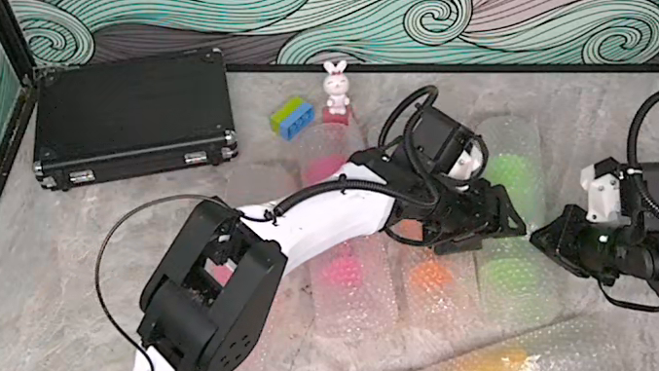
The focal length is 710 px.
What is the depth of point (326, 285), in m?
0.90
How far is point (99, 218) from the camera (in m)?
1.04
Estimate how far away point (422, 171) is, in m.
0.77
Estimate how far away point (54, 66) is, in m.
1.27
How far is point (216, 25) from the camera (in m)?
1.24
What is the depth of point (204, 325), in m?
0.57
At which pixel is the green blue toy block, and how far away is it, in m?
(290, 120), 1.148 m
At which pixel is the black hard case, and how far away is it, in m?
(175, 105), 1.219 m
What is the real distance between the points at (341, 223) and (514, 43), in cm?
70.1
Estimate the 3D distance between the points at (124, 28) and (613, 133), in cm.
83.4
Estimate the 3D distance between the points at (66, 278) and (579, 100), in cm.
85.0
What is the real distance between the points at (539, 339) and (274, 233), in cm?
41.8
